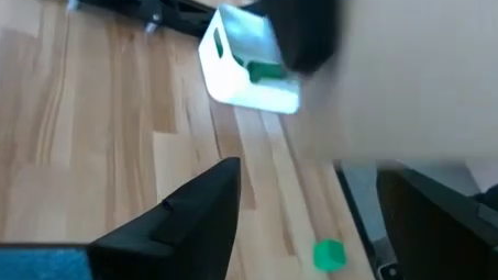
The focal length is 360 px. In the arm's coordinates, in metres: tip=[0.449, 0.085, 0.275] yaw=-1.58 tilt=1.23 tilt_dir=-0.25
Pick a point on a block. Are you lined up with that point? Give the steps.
Block: at (434, 44)
Spot straight below the gripper: (315, 176)
Error right in the image ≈ -0.017 m, after correcting for the viewing angle (in raw pixels, the point is right of the landing spot)
Error up in the image ≈ -0.012 m, after correcting for the viewing angle (in raw pixels, the point is above the landing spot)
Image right, in the arm's axes = (cos(yaw), sin(yaw)) = (cos(-1.58), sin(-1.58)) = (-0.009, -1.000)
Image up, in the arm's axes = (-sin(yaw), cos(yaw)) = (1.000, -0.009)
Move = error right × image right + error up × image up = -0.017 × (-0.009, -1.000) + (-0.012) × (1.000, -0.009) = (-0.012, 0.017) m
Target = tip + move = (0.449, 0.085) + (-0.012, 0.017) = (0.437, 0.102) m
Length of the move = √((-0.012)² + 0.017²) = 0.021 m
Lined up (within 0.02 m)? 0.021 ≥ 0.02, so no
